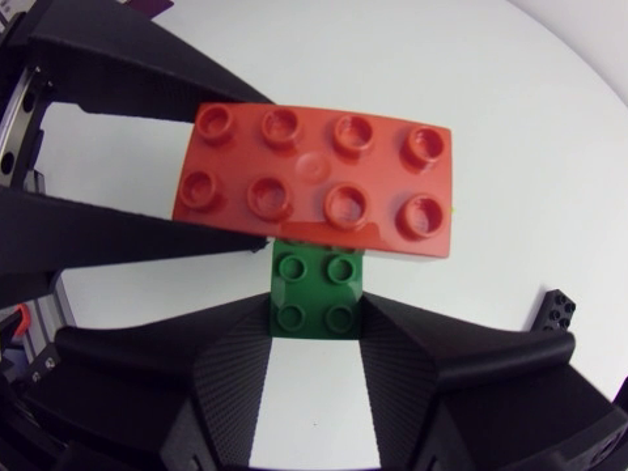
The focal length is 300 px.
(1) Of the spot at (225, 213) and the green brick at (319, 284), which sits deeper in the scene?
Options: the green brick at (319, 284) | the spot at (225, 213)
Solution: the green brick at (319, 284)
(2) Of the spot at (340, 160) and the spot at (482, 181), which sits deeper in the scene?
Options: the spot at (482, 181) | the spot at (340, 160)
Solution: the spot at (482, 181)
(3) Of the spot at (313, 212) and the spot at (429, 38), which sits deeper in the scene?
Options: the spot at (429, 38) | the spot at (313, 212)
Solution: the spot at (429, 38)
